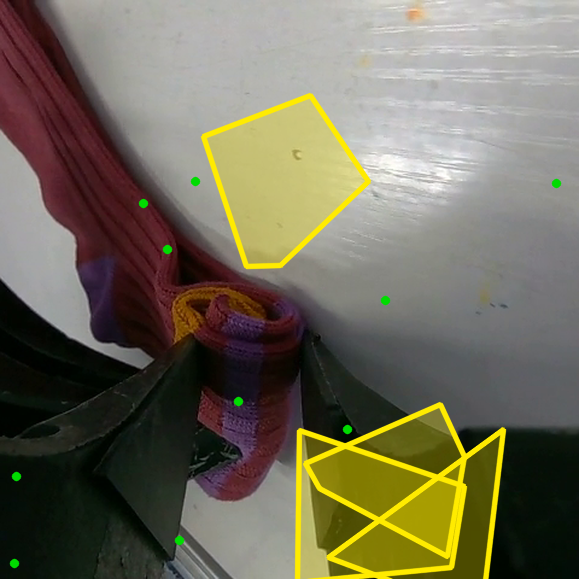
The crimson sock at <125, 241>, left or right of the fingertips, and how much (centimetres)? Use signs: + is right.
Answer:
-5.0
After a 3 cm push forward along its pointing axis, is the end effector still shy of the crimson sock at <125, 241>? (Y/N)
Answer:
Y.
